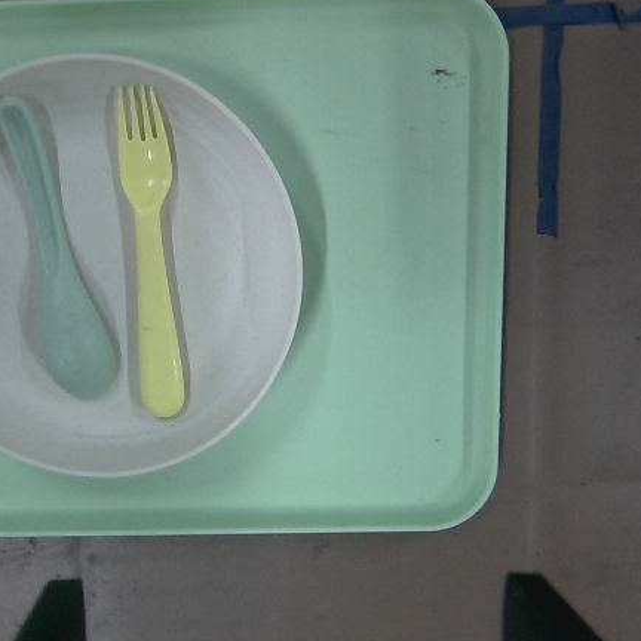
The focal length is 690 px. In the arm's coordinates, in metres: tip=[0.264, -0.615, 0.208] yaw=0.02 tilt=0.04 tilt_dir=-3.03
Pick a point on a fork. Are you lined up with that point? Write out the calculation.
Fork: pixel (144, 152)
Spot straight below the gripper: (280, 418)
Error right in the picture ≈ -0.064 m
Error up in the picture ≈ 0.134 m
Picture right, in the arm's axes = (cos(yaw), sin(yaw)) = (cos(0.02), sin(0.02)) = (1.000, 0.020)
Picture up, in the arm's axes = (-sin(yaw), cos(yaw)) = (-0.020, 1.000)
Move = error right × picture right + error up × picture up = -0.064 × (1.000, 0.020) + 0.134 × (-0.020, 1.000) = (-0.067, 0.133) m
New position = tip + move = (0.264, -0.615) + (-0.067, 0.133) = (0.197, -0.482) m
Length of the move = √((-0.067)² + 0.133²) = 0.149 m
Lined up (within 0.02 m)? 0.149 ≥ 0.02, so no
